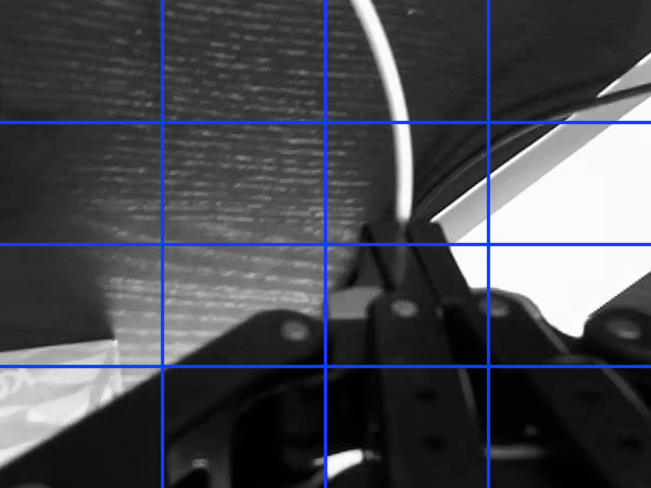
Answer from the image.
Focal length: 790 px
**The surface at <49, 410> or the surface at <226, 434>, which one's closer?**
The surface at <226, 434>.

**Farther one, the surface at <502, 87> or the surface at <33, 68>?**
The surface at <502, 87> is deeper.

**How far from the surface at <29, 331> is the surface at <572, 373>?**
About 0.240 metres.

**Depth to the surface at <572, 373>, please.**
Around 0.107 metres.

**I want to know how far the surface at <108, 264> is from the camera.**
Somewhere near 0.290 metres.

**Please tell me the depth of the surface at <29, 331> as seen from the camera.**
0.297 metres.

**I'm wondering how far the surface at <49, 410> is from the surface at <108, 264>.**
I'd say 0.056 metres.

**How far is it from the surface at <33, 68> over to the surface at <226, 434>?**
About 0.171 metres.

